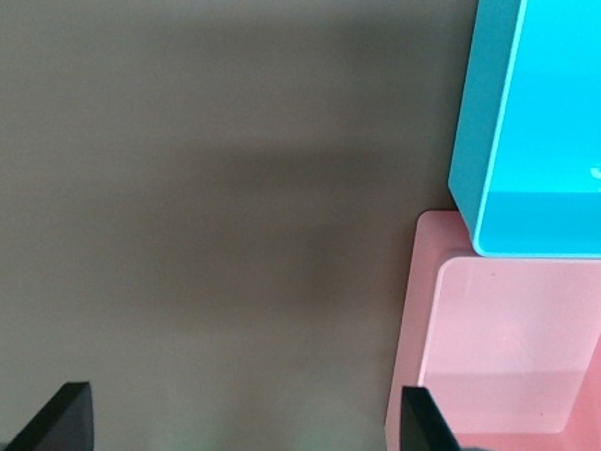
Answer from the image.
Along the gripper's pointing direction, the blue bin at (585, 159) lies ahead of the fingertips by 321 millimetres.
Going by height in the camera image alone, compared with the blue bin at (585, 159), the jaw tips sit lower.
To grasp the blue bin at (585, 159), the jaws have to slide right.
